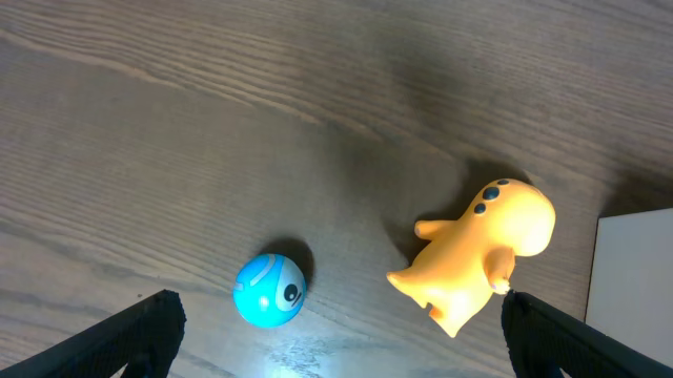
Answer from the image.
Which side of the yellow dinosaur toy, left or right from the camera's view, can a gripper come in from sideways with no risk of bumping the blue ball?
right
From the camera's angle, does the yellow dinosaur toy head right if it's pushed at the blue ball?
no
